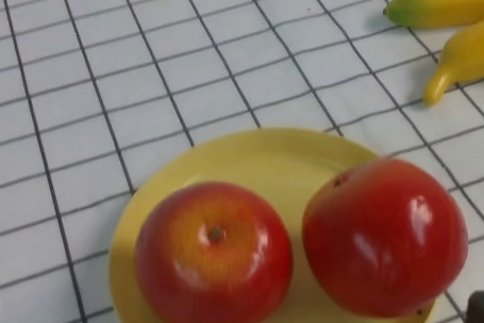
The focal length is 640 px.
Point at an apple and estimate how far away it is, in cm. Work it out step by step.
Position in the image: (213, 251)
Edge pixels: (136, 268), (291, 248)
Span in the image = √((291 − 136)² + (268 − 248)²) = 156 px
Actual span ≈ 7.6 cm
Depth = focal length × actual span ÷ span in the image = 640 × 7.6 ÷ 156 = 31.2 cm
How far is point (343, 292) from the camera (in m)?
0.311
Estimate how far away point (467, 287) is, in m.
0.366
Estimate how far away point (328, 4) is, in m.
0.529
